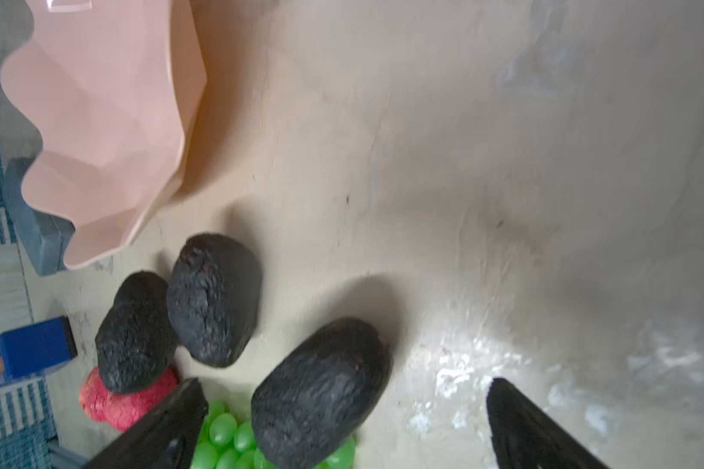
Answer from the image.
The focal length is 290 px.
Would someone who claims the pale-pink scalloped fruit bowl located at (105, 79) lies right of the image centre be mistaken? Answer in JSON.
=> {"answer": "yes"}
Reading the photo left to right like a line of English text, do you come to the pale-pink scalloped fruit bowl located at (105, 79) before or after the photo's centre? Answer in JSON.
=> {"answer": "before"}
